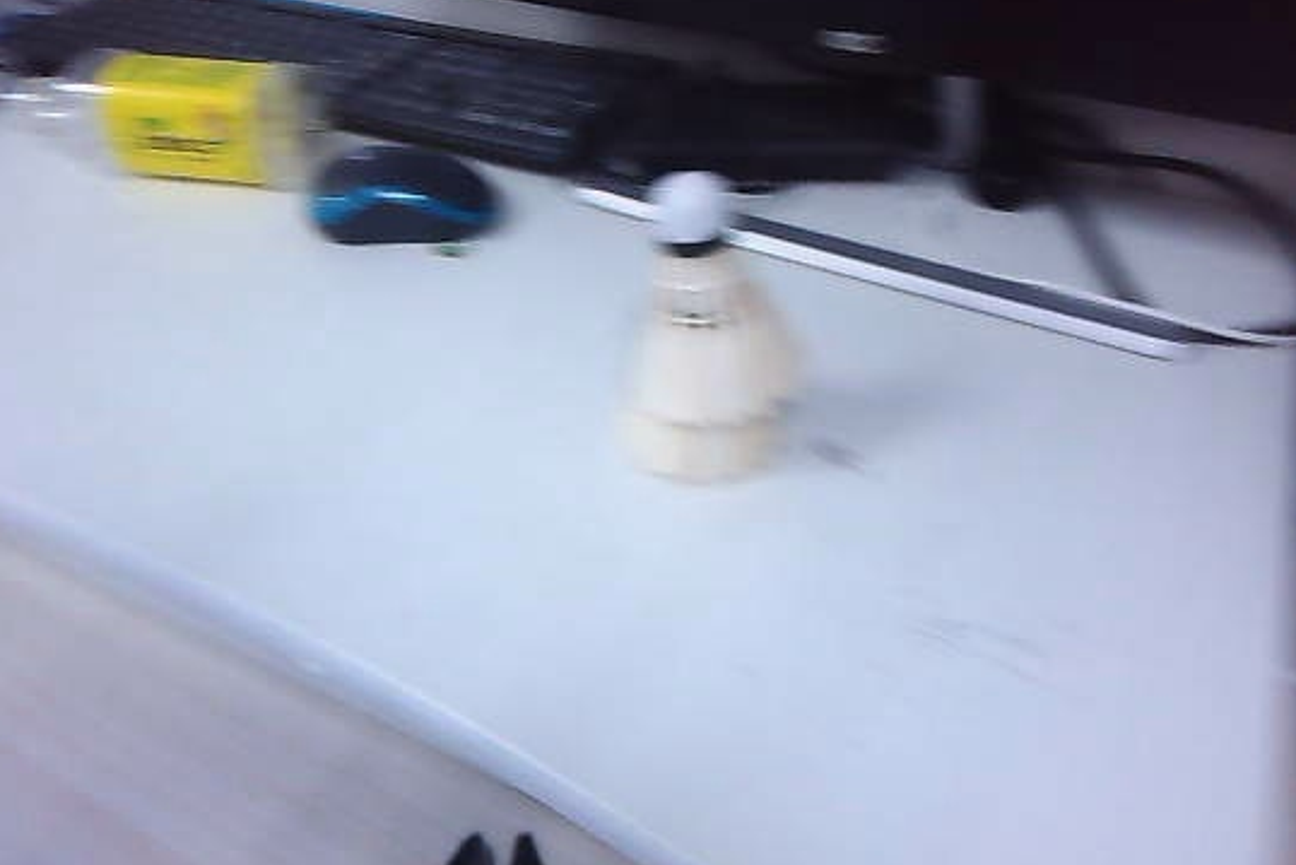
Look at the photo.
1. the blue mouse @ (379,191) how wide
In millimetres, please. Roughly is fine.
48 mm
2. I need the length of the blue mouse @ (379,191). In millimetres, please. Roughly is fine.
88 mm
3. farther from camera: the keyboard @ (495,99) or the blue mouse @ (379,191)?
The keyboard
4. The shuttlecock @ (716,372) to the blue mouse @ (379,191), how far? In millimetres, please. Roughly is fine.
234 mm
5. Report the depth value at the shuttlecock @ (716,372). In millimetres, please. Roughly is fine.
385 mm
